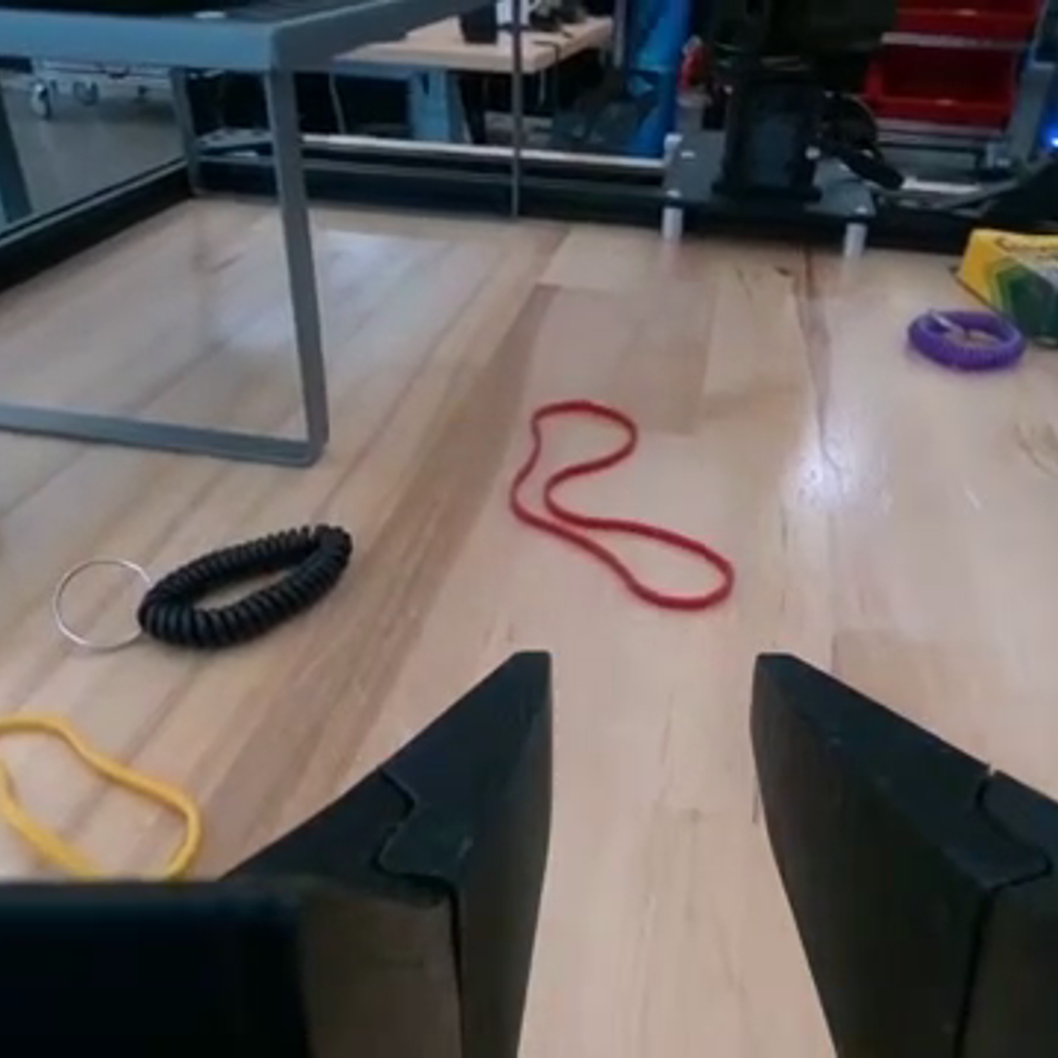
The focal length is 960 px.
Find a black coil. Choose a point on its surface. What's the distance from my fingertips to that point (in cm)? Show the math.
Where the fingertips would meet: pixel (660, 704), depth ~ 11.0 cm
Black coil: pixel (301, 553), depth ~ 27.7 cm
Forward = object depth - fingertip depth = 27.7 - 11.0 = 16.7 cm
Right of the fingertips ~ -8.9 cm
Down from the fingertips ~ -1.4 cm
Distance = sqrt(forward**2 + right**2 + down**2) = sqrt(16.7**2 + (-8.9)**2 + (-1.4)**2) = 19.0 cm
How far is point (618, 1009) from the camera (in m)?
0.172
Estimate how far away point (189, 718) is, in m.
0.228
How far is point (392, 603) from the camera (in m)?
0.268
